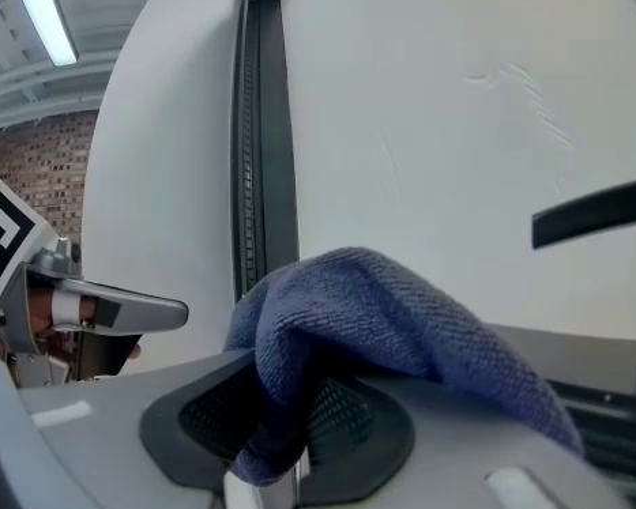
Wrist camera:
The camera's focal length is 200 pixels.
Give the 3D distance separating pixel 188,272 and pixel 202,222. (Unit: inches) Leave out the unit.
3.7
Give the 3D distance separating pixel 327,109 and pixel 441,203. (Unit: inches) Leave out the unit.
7.9
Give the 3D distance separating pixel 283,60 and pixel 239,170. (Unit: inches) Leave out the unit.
10.8
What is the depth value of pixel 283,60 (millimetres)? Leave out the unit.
325
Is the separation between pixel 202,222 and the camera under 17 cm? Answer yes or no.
No.
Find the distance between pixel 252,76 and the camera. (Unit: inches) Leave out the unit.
11.4
